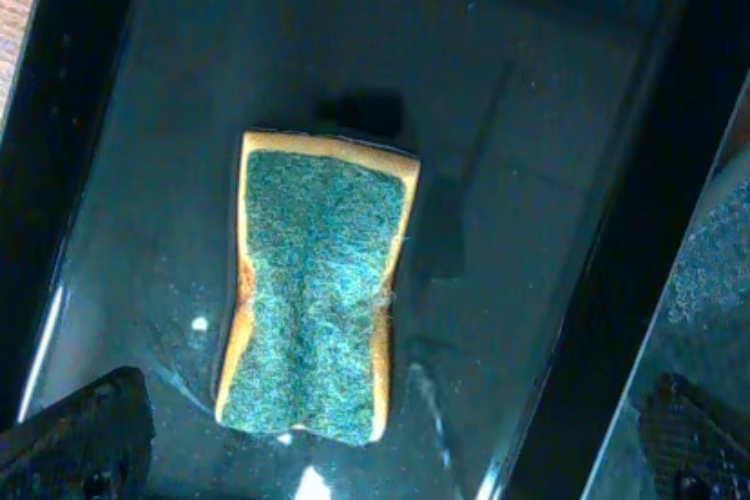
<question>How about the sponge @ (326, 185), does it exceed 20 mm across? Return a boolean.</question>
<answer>true</answer>
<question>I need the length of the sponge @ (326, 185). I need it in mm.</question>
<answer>92</answer>
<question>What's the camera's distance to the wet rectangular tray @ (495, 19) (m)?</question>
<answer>0.196</answer>
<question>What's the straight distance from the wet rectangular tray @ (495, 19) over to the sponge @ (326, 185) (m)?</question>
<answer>0.081</answer>
